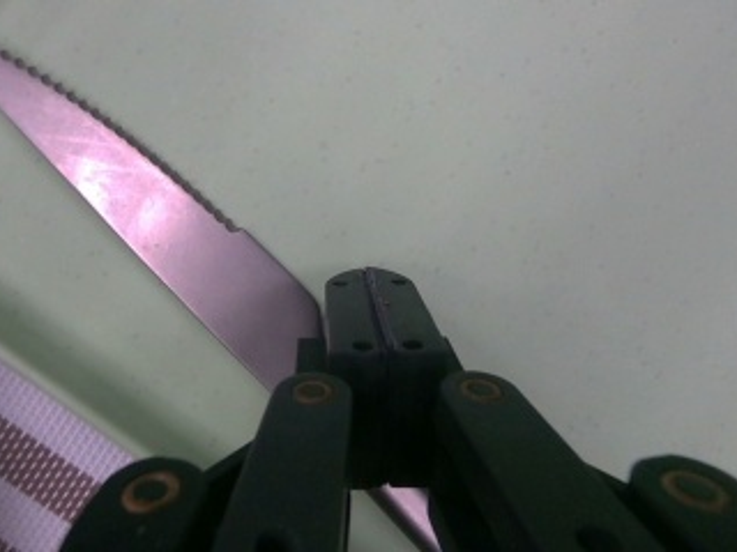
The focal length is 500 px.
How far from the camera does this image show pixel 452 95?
11.9 cm

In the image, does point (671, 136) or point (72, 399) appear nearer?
point (72, 399)

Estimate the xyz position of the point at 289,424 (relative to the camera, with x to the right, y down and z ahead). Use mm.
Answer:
(-10, 19, 62)

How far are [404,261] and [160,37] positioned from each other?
2.99 inches

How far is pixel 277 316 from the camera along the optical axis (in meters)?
0.096

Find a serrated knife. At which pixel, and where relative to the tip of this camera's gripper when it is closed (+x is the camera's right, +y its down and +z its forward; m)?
(127,212), offset (-0.055, -0.021, -0.005)

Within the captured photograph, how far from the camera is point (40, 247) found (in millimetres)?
106

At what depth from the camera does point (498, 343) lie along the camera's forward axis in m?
0.122

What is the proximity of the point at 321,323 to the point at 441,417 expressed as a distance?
0.035 m

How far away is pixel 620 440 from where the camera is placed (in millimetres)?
126

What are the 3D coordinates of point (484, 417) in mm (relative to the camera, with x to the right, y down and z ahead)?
(15, 18, 66)

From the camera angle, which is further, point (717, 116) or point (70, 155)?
point (717, 116)

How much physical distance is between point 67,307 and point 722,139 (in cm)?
16.1

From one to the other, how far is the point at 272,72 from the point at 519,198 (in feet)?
0.213

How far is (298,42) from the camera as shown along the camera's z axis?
11.4cm

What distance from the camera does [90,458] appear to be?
110mm

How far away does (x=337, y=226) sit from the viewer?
0.116m
